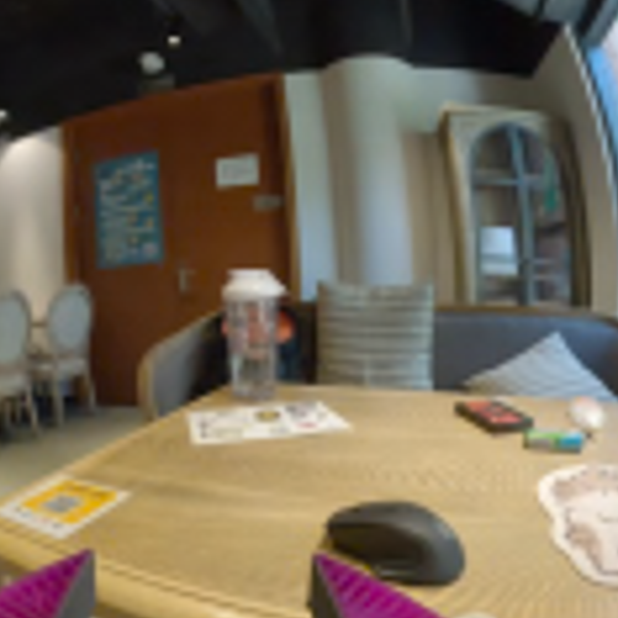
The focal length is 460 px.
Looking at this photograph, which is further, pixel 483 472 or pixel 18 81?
pixel 18 81

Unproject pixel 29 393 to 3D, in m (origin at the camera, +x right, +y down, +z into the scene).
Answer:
(-1.914, 0.536, 2.735)

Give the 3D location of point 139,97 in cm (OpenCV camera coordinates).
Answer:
(-117.8, -168.9, 314.2)

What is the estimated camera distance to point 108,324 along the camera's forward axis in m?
3.53

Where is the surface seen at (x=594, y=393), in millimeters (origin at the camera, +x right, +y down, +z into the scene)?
(980, 216, 1306)

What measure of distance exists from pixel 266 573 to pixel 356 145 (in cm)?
284.0

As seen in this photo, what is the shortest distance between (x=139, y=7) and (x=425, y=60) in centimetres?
183.8

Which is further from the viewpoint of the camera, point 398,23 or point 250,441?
point 398,23

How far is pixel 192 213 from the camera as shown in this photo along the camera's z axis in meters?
3.30

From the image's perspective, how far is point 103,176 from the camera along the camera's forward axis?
3405 mm

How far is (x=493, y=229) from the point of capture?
2562mm

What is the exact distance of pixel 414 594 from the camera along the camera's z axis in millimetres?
267

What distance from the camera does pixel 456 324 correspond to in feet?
5.38

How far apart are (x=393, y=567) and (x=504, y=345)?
1481 mm

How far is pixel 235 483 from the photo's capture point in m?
0.46

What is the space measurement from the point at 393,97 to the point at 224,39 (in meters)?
1.16

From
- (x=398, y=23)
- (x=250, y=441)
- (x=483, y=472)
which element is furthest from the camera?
(x=398, y=23)

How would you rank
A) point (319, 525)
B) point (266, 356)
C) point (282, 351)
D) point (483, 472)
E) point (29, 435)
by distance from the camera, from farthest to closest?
point (29, 435) → point (282, 351) → point (266, 356) → point (483, 472) → point (319, 525)

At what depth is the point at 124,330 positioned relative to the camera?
3.50 m

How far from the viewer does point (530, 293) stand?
2.50m

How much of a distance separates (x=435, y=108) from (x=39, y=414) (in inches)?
147.47

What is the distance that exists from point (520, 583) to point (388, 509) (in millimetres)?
122
